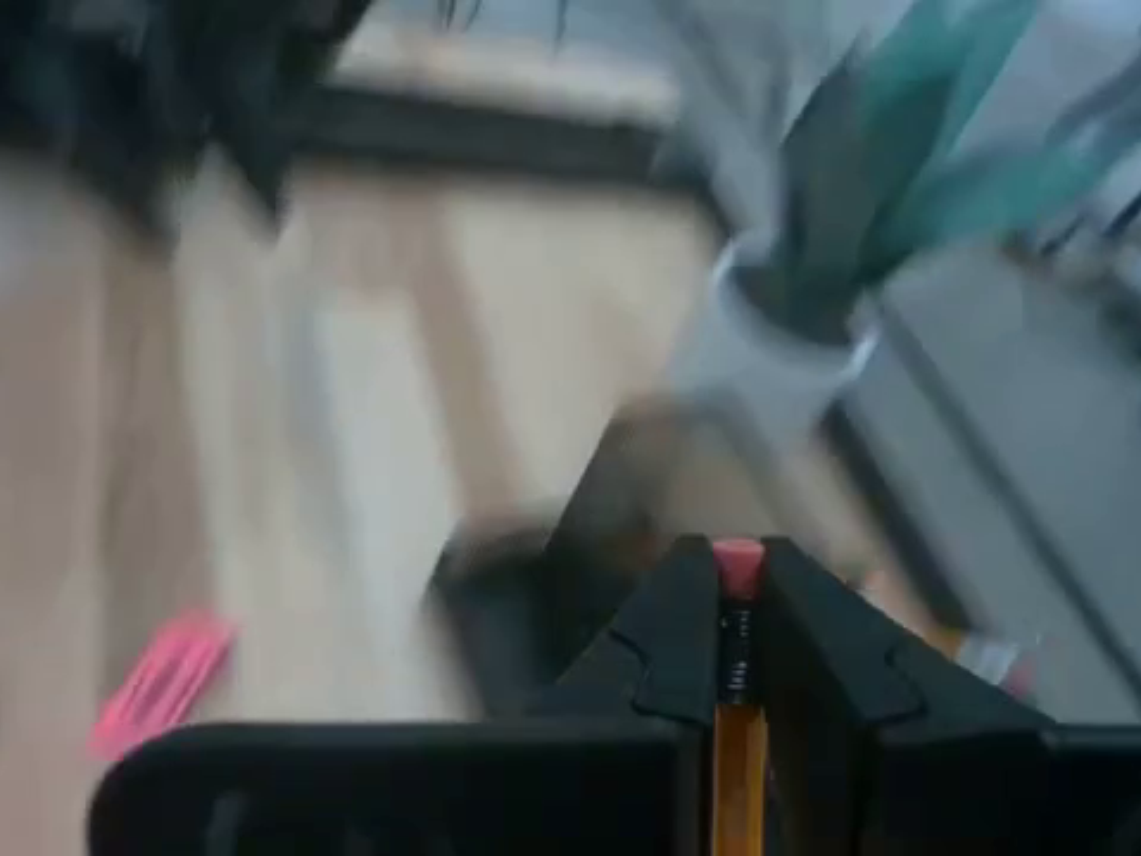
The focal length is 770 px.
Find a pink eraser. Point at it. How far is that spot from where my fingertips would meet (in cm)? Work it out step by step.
Where the fingertips would meet: at (733, 563), depth ≈ 10.9 cm
Pink eraser: at (150, 702), depth ≈ 24.4 cm
Ahead = object depth - fingertip depth = 24.4 - 10.9 = 13.5 cm
Right of the fingertips ≈ -17.3 cm
Down from the fingertips ≈ 6.8 cm
Distance = √(ahead² + right² + down²) = √(13.5² + (-17.3)² + 6.8²) = 23.0 cm
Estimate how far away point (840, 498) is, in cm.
43.2
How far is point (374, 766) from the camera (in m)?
0.035
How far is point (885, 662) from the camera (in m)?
0.069
